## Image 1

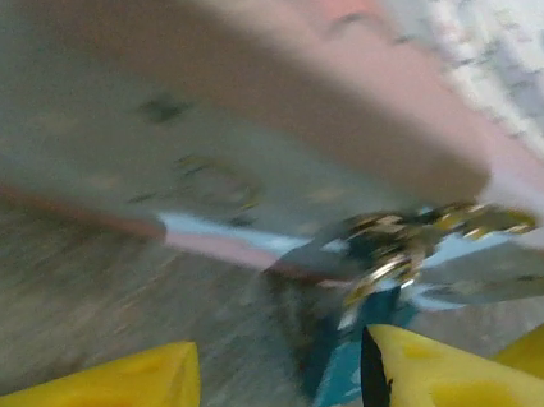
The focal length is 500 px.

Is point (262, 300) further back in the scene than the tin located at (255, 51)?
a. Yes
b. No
a
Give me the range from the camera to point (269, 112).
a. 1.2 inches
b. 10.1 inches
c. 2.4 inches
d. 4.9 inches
c
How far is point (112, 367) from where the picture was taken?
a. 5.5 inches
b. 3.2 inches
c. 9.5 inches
b
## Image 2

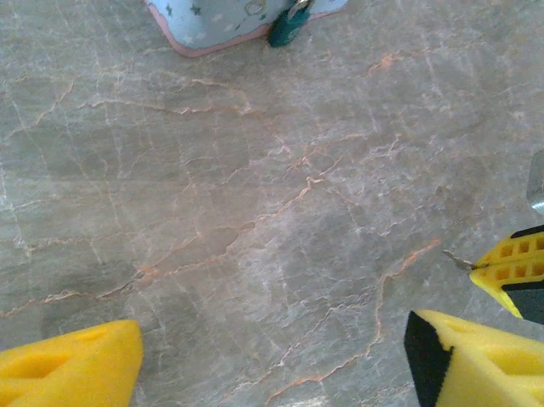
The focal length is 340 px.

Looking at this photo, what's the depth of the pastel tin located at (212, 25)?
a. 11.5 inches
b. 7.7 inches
b
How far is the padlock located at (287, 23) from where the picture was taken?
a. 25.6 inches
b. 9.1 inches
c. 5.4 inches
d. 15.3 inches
b
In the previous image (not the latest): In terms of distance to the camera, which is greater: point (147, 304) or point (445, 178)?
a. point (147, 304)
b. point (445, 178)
a
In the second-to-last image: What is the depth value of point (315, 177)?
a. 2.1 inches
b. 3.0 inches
b
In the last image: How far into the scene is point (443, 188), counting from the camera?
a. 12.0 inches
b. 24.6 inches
a
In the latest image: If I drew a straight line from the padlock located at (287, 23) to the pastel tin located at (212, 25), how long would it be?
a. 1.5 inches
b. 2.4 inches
b
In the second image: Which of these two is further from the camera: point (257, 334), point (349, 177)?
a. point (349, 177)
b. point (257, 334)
a
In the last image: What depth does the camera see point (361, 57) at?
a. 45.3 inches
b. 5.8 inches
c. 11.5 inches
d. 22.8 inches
c
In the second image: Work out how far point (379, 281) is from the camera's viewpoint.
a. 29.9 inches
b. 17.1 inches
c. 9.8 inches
c
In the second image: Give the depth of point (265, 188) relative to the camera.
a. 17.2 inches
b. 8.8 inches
b
